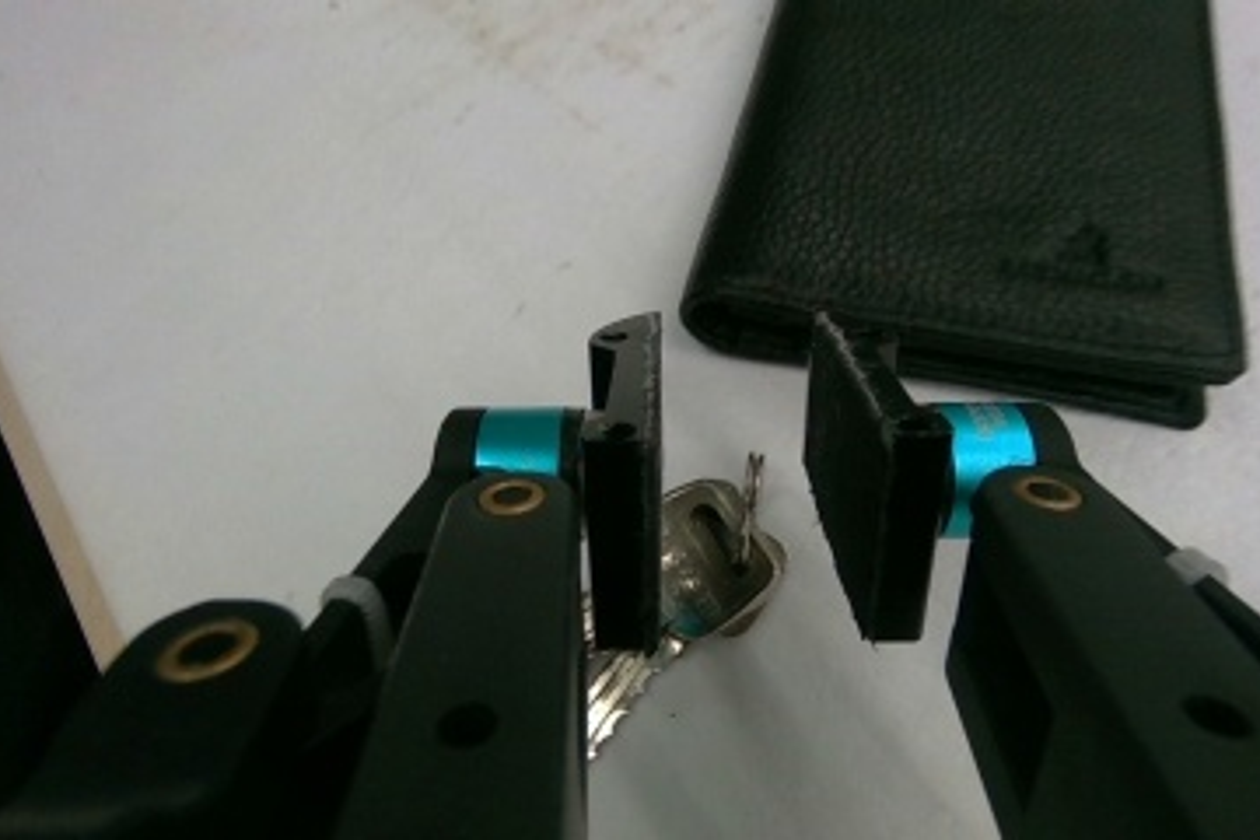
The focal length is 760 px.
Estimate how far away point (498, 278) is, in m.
0.17
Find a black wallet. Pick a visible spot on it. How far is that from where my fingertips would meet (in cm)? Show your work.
Where the fingertips would meet: pixel (734, 463), depth ≈ 11.2 cm
Black wallet: pixel (971, 201), depth ≈ 13.9 cm
Ahead = object depth − fingertip depth = 13.9 − 11.2 = 2.7 cm
Right of the fingertips ≈ 4.6 cm
Down from the fingertips ≈ -4.6 cm
Distance = √(ahead² + right² + down²) = √(2.7² + 4.6² + (-4.6)²) = 7.0 cm
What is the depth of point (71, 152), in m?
0.21
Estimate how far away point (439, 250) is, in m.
0.17
